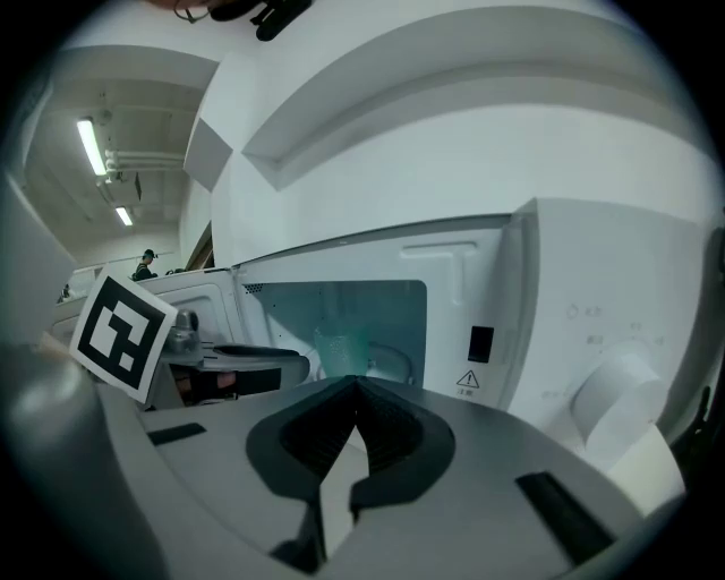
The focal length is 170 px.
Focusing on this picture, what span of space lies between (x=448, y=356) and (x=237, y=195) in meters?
0.716

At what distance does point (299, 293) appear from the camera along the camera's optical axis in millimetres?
367

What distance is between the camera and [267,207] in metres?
0.566

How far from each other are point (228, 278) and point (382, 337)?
13.57 inches

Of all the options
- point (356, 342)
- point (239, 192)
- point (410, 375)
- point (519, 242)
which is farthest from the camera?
point (239, 192)

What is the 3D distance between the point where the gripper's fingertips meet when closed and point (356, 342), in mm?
113

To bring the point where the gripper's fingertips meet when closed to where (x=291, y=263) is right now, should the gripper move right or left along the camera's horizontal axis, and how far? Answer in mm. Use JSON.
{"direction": "left", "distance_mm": 58}

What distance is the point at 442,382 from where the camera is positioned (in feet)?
0.313

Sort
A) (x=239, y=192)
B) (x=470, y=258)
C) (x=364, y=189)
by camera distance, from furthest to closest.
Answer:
(x=239, y=192)
(x=364, y=189)
(x=470, y=258)

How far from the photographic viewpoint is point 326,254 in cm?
12.4

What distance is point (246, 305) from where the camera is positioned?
0.843 ft

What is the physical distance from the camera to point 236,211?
476mm

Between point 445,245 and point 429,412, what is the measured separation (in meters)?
0.078

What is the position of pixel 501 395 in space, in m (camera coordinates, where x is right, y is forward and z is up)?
(0.070, 0.063, -0.053)

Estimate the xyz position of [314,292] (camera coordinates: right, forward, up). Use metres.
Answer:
(-0.116, 0.406, -0.006)

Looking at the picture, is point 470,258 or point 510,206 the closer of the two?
point 470,258

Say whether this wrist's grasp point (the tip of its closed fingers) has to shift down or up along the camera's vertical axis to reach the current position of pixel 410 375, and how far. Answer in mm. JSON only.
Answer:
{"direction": "down", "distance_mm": 94}

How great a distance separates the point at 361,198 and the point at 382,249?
37.1 centimetres

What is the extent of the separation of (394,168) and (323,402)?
44.2cm

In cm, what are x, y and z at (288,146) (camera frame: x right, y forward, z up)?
(-27.4, 49.6, 53.2)

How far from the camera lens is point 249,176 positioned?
493 mm

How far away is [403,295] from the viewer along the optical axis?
1.226ft

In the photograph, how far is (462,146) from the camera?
0.257 meters

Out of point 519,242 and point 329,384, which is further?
point 329,384

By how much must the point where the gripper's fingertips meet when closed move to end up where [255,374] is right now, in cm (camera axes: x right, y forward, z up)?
(-7.2, 0.0, -0.9)

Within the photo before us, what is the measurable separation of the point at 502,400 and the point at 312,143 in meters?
0.714

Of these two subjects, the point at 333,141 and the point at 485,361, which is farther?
the point at 333,141
